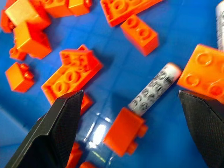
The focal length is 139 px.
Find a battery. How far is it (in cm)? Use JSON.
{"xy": [154, 89], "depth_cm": 10.7}
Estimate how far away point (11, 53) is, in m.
0.173
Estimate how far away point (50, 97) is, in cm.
13.5
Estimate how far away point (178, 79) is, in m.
0.102
